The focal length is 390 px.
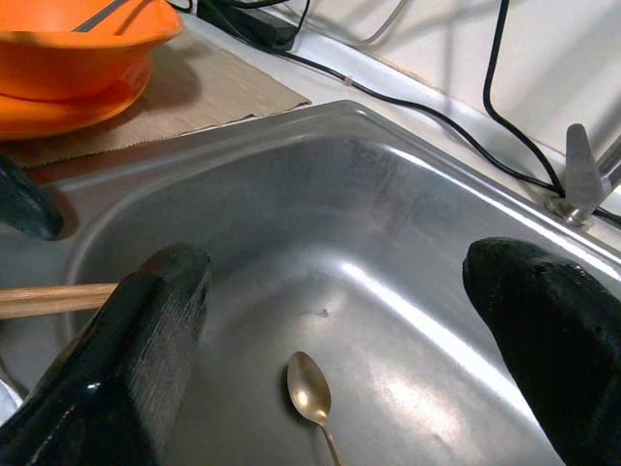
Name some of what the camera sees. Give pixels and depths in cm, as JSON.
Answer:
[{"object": "gold metal spoon", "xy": [309, 393], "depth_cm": 35.8}]

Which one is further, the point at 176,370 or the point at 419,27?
the point at 419,27

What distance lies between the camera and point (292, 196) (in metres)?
0.407

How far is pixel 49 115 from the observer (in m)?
0.246

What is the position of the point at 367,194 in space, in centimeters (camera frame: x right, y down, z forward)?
(6.1, -3.7, 43.2)

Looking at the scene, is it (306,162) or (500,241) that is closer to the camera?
(500,241)

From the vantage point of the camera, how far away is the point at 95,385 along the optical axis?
54mm

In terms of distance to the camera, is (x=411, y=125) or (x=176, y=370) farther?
(x=411, y=125)

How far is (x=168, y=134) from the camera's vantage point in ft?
0.957

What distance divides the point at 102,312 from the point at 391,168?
37.5 cm

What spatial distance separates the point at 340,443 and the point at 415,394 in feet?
0.346

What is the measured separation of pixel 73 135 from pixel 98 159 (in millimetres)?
26

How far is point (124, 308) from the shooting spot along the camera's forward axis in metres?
0.067

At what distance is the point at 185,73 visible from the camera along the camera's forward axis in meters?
0.389

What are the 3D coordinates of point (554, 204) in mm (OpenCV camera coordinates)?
(252, -25, 402)

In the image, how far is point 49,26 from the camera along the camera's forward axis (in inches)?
12.37

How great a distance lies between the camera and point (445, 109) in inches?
18.69

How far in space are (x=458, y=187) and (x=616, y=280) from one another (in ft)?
0.521
